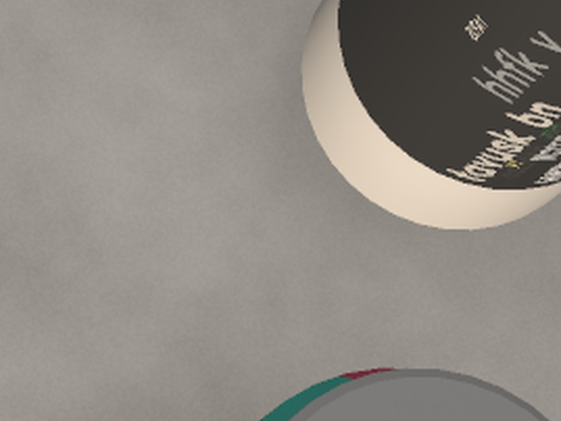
camera range to the spot at pixel 161,326 ... 56.4 centimeters.
viewer distance to the spot at pixel 318,86 ... 57.1 centimeters.
the spot at pixel 299,290 → the spot at pixel 318,86 length ... 4.9 centimeters.
depth to the spot at pixel 295,374 ... 56.8 centimeters.
depth of the spot at pixel 299,290 ... 57.3 centimeters.
